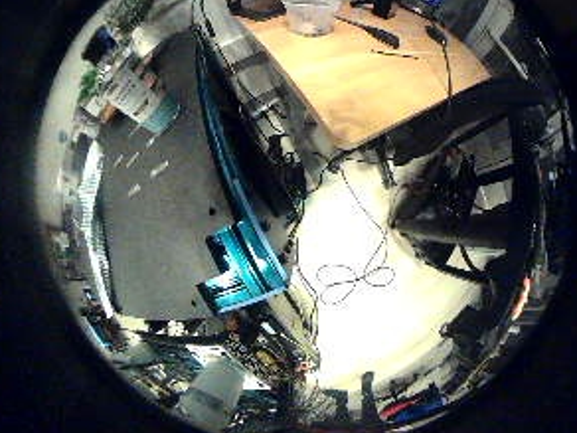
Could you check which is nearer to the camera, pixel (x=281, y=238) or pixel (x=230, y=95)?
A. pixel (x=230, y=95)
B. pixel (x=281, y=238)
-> B. pixel (x=281, y=238)
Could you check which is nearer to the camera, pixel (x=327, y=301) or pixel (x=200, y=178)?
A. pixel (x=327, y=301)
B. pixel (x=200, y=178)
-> B. pixel (x=200, y=178)
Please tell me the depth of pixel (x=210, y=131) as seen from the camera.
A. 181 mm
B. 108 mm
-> A. 181 mm
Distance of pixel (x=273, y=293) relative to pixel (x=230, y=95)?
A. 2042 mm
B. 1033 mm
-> B. 1033 mm
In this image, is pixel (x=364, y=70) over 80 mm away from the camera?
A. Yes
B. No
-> A. Yes
